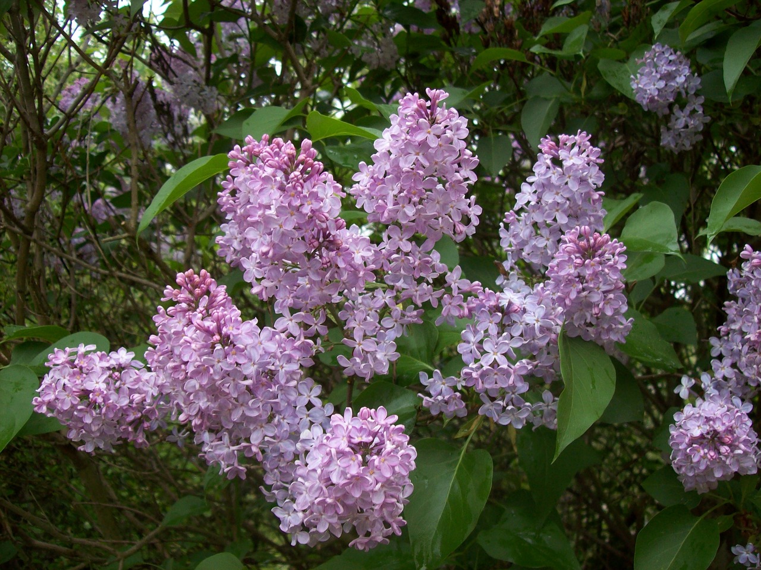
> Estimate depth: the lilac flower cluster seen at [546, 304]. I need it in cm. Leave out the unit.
60.9
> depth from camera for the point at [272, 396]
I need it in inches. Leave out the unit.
22.5
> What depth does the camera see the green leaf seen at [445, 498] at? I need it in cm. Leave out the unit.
59.8
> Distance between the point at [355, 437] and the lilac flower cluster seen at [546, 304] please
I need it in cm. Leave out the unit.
15.7
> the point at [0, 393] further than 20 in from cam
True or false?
true
